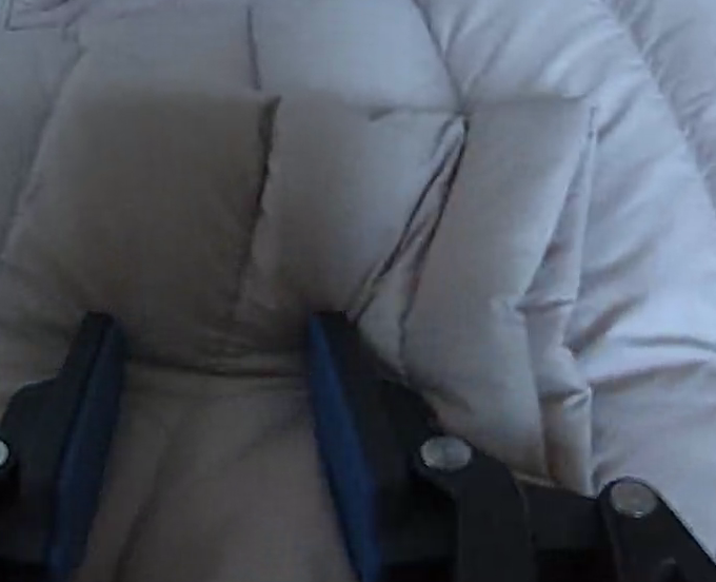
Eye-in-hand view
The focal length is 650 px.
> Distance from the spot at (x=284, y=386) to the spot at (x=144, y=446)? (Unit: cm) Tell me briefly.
It's about 2.4 cm.
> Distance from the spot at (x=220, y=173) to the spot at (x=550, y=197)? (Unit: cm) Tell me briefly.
It's about 5.6 cm.
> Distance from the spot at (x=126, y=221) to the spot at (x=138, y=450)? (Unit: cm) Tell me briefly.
It's about 3.9 cm.
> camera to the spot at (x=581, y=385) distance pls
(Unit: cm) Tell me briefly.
Depth: 9.5 cm.
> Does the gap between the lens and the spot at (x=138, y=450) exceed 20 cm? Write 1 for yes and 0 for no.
0
